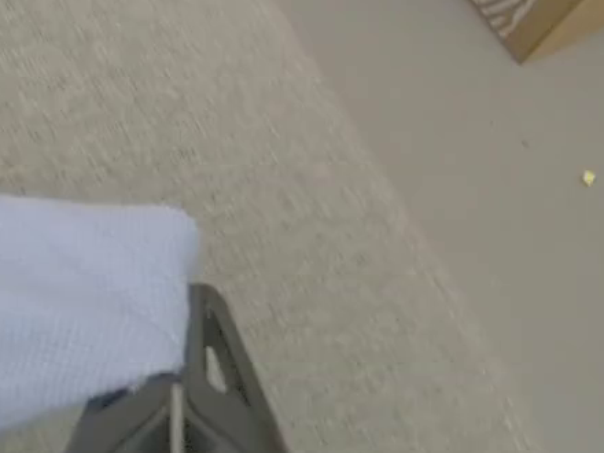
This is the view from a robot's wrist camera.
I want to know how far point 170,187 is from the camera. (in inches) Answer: 8.1 in
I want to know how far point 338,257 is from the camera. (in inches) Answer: 8.4 in
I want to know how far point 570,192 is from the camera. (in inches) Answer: 25.7 in
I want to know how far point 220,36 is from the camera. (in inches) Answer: 9.6 in
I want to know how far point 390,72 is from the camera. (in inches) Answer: 26.8 in
